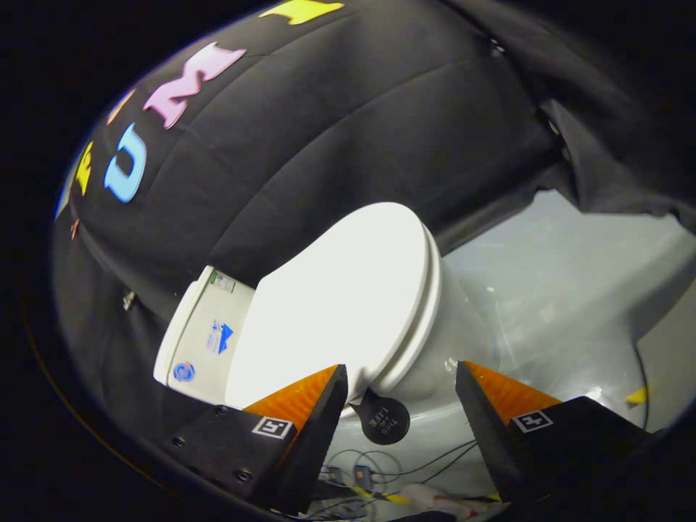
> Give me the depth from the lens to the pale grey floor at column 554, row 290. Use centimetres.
47.0 centimetres
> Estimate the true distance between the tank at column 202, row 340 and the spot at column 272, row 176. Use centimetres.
51.7 centimetres
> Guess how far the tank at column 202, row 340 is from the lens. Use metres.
0.431 metres
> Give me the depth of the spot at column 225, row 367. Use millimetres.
428 millimetres
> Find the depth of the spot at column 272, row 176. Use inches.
24.7 inches
